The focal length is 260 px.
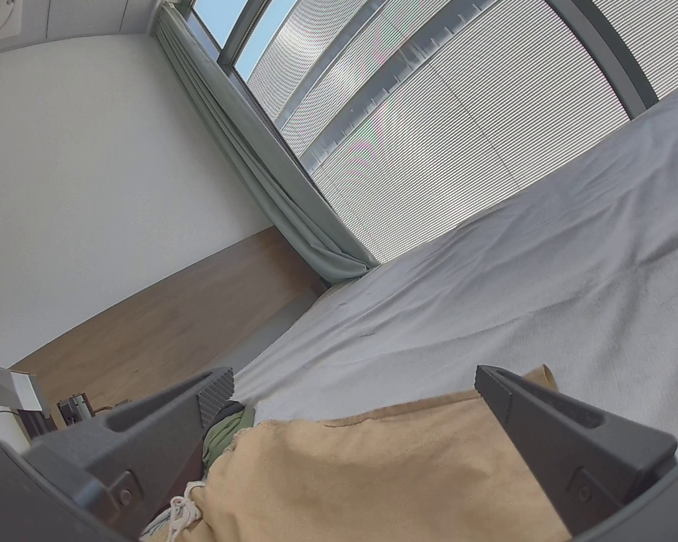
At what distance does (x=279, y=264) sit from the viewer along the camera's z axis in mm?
1330

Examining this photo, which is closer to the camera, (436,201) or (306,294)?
(436,201)

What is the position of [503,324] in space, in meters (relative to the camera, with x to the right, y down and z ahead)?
(0.199, 0.069, 0.282)

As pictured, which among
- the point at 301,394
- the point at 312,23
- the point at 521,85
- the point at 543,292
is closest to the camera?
the point at 543,292

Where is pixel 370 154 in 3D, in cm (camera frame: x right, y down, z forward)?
(13.9, -51.9, 108.4)

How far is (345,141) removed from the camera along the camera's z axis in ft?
3.684

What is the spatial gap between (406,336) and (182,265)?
40.73 inches

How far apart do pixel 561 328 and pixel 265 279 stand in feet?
3.929

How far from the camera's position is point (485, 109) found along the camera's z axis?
0.753 m

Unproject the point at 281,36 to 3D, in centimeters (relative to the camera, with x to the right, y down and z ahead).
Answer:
(-33.8, -126.9, 106.5)

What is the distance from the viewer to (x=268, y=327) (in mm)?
1166

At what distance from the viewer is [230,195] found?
1329mm

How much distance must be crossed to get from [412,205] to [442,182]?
0.171 m

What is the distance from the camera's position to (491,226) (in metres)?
0.630

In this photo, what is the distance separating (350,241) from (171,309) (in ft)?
2.772

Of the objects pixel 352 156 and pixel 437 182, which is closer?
pixel 437 182

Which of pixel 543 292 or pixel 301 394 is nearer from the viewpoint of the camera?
pixel 543 292

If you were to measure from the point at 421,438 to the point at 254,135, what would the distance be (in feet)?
4.538

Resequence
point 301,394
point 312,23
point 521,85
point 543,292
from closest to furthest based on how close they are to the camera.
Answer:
1. point 543,292
2. point 301,394
3. point 521,85
4. point 312,23

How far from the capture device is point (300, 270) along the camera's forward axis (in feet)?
4.541

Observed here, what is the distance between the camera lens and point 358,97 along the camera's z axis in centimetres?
100.0

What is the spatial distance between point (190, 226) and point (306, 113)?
81.4 cm

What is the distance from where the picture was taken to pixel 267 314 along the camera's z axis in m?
1.187
